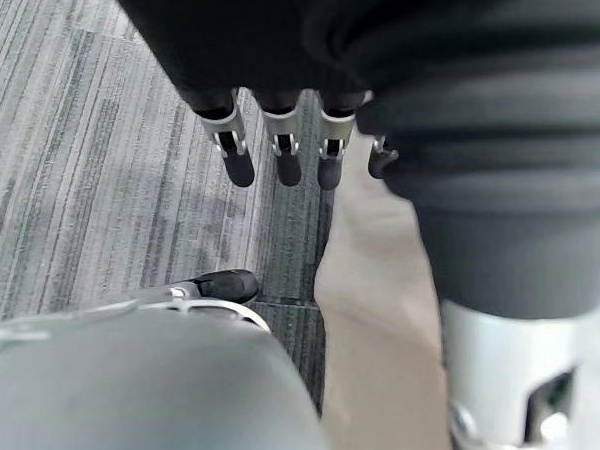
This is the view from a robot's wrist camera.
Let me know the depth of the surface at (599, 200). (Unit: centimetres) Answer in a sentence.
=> Measured from the camera, the surface at (599, 200) is 4.8 cm away.
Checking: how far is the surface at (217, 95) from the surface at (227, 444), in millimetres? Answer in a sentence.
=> In the real scene, the surface at (217, 95) and the surface at (227, 444) are separated by 137 mm, point to point.
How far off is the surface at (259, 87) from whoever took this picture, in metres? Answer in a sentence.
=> In this image, the depth of the surface at (259, 87) is roughly 0.087 m.
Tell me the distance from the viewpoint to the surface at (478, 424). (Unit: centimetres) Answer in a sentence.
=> The surface at (478, 424) sits 7.0 cm from the camera.
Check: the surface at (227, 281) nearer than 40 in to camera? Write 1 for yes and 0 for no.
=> 1
